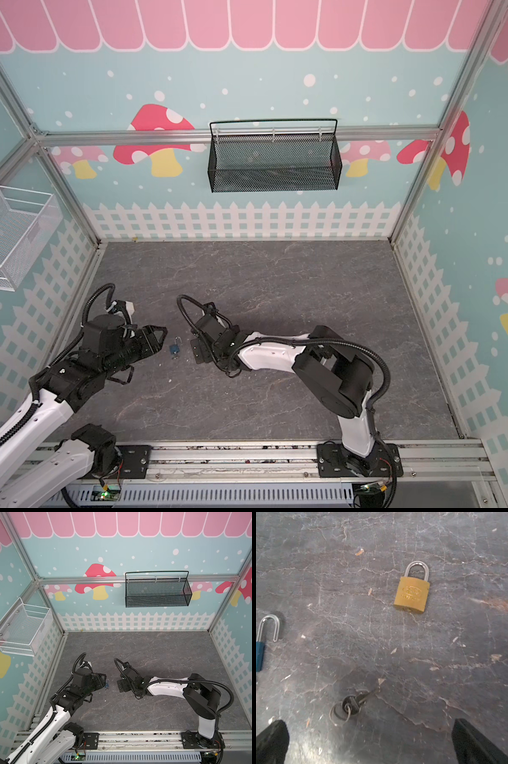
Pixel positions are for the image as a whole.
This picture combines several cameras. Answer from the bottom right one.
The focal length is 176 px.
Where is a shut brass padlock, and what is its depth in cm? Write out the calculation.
Position in the image: (412, 595)
Endpoints: (399, 581), (429, 589)
Size in pixels = √((429 − 399)² + (589 − 581)²) = 31 px
Physical size ≈ 2.4 cm
Depth = focal length × physical size ÷ size in pixels = 176 × 2.4 ÷ 31 = 13.6 cm
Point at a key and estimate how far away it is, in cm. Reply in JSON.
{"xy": [354, 701], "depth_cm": 14.0}
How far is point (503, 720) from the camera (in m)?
0.125
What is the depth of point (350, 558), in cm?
16.8
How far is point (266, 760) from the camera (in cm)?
7.9
